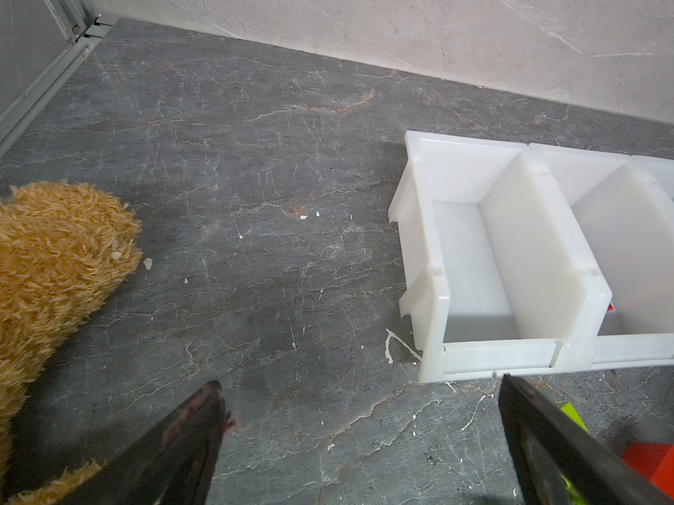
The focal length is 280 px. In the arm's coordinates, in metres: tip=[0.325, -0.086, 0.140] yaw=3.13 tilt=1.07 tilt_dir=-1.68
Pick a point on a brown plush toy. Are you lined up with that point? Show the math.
Brown plush toy: at (50, 251)
Where the gripper would land if lowered straight down: (334, 426)
Gap right in the image ≈ -0.156 m
Gap up in the image ≈ 0.065 m
Image right, in the arm's axes = (cos(yaw), sin(yaw)) = (cos(3.13), sin(3.13)) = (-1.000, 0.012)
Image up, in the arm's axes = (-sin(yaw), cos(yaw)) = (-0.012, -1.000)
Move = gap right * image right + gap up * image up = -0.156 * (-1.000, 0.012) + 0.065 * (-0.012, -1.000) = (0.155, -0.067) m
Target = tip + move = (0.325, -0.086) + (0.155, -0.067) = (0.480, -0.153) m
Distance to move = sqrt(0.155^2 + (-0.067)^2) = 0.169 m
Lined up (within 0.02 m)? 0.169 >= 0.02, so no
